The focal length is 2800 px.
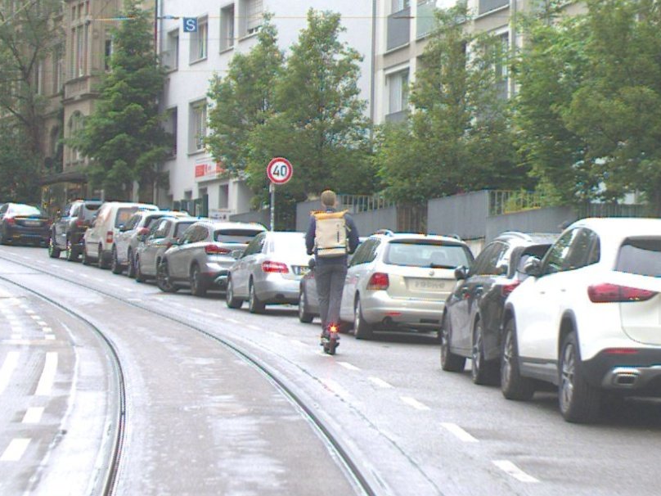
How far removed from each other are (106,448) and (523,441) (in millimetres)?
3027

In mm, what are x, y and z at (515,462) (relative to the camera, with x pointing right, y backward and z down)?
(1145, -17276, 1308)

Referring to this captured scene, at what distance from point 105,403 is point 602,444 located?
441 centimetres

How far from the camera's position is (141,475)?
16.0 meters

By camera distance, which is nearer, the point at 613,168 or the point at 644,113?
the point at 644,113

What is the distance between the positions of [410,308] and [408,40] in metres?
43.3

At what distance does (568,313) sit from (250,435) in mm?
4976

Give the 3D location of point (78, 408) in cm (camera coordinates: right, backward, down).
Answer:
(-185, -2061, 117)

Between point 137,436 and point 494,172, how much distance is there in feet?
128

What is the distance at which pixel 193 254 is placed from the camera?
203ft

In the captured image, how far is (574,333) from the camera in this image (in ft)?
74.3

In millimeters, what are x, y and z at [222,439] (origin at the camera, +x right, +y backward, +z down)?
(-710, -18352, 1249)

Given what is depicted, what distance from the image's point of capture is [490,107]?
55.9m

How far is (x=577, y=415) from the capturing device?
21.6 metres

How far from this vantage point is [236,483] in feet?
51.0

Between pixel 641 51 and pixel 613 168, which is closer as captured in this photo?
pixel 641 51

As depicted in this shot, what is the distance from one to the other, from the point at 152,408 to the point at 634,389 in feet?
12.2

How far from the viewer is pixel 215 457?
685 inches

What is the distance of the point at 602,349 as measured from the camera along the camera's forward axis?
21224 mm

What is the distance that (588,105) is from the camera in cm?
4231
